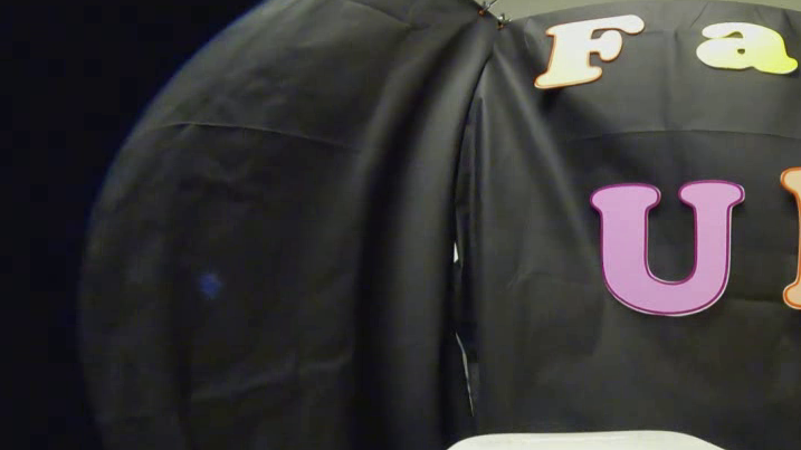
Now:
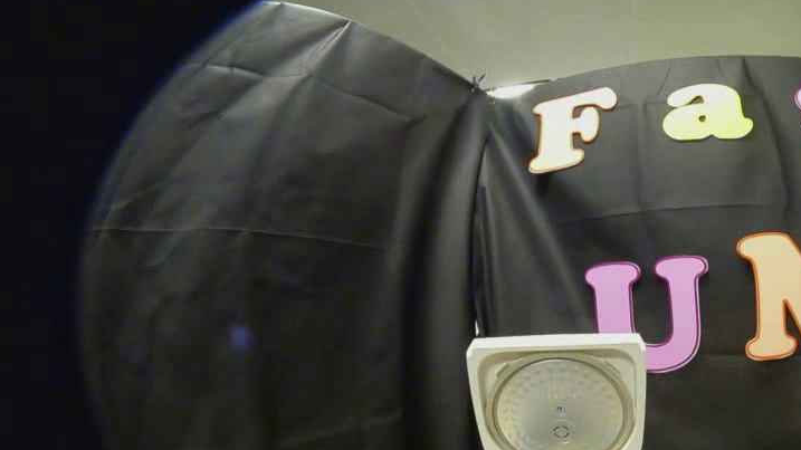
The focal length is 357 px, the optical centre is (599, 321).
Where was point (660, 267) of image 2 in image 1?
[687, 191]
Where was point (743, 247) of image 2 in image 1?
[787, 178]
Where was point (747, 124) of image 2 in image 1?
[792, 63]
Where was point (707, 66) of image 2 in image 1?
[745, 11]
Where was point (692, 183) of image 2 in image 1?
[727, 108]
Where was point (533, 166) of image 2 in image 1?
[540, 82]
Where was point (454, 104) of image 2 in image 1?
[459, 20]
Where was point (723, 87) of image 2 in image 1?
[763, 28]
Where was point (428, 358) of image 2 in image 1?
[393, 287]
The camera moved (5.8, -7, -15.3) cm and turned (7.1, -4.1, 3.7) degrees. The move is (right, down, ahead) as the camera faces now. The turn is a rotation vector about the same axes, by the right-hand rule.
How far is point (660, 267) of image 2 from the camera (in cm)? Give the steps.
In image 1: (687, 191)
Lens distortion: too large to triangulate
Depth: about 81.1 cm
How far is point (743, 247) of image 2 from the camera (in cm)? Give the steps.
In image 1: (787, 178)
Lens distortion: too large to triangulate
Depth: about 71.9 cm
